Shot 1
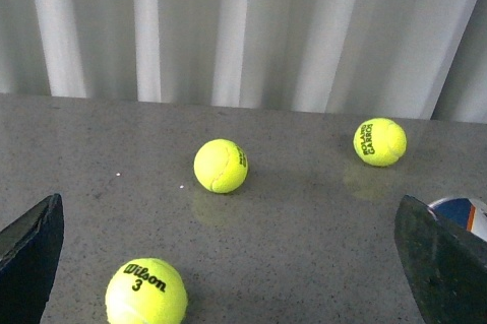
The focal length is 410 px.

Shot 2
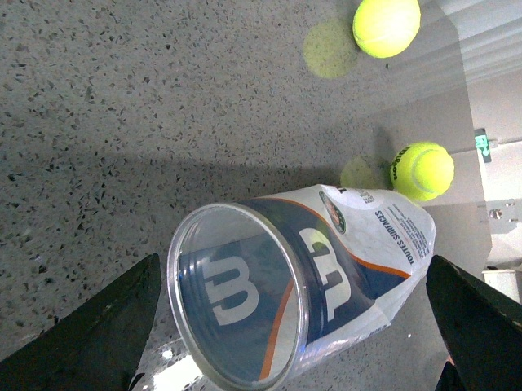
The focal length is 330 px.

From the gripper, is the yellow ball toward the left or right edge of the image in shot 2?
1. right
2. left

1

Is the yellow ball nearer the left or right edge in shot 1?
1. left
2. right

1

